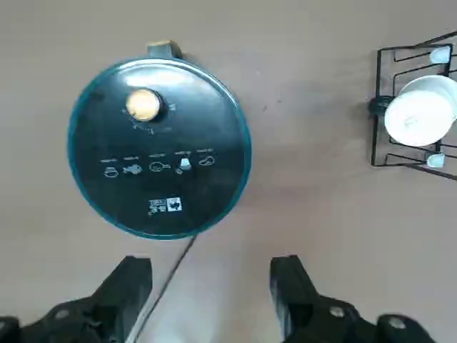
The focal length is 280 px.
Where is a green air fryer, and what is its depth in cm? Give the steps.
Location: (158, 146)
Edges: (91, 82), (228, 213)
Apparent span = √((228 − 91)² + (213 − 82)²) = 190 px
Real span ≈ 20.9 cm
Distance = focal length × real span / apparent span = 280 × 20.9 / 190 = 30.8 cm
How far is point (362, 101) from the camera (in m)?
0.54
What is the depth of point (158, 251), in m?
0.62
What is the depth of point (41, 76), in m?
0.54
